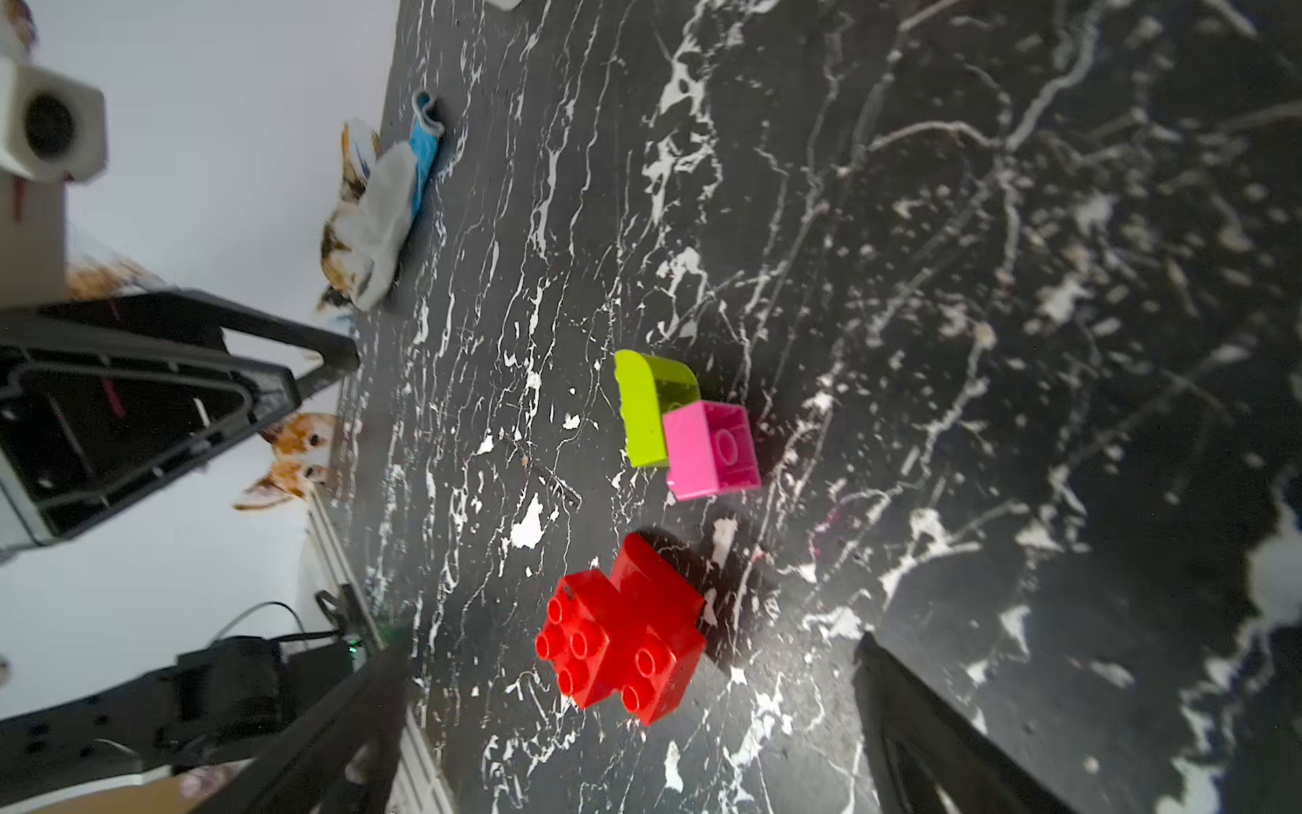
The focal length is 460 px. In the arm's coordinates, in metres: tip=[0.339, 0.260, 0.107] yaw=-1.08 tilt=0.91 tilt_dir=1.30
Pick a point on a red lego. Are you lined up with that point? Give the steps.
Red lego: at (621, 640)
Spot straight below the gripper: (819, 589)
Error right in the image ≈ -0.049 m
Error up in the image ≈ -0.015 m
Image right, in the arm's axes = (cos(yaw), sin(yaw)) = (cos(-1.08), sin(-1.08)) = (0.471, -0.882)
Image up, in the arm's axes = (-sin(yaw), cos(yaw)) = (0.882, 0.471)
Move = error right × image right + error up × image up = -0.049 × (0.471, -0.882) + (-0.015) × (0.882, 0.471) = (-0.036, 0.036) m
Goal = tip + move = (0.339, 0.260) + (-0.036, 0.036) = (0.303, 0.296) m
Length of the move = √((-0.036)² + 0.036²) = 0.051 m
Lined up (within 0.02 m)? 0.051 ≥ 0.02, so no
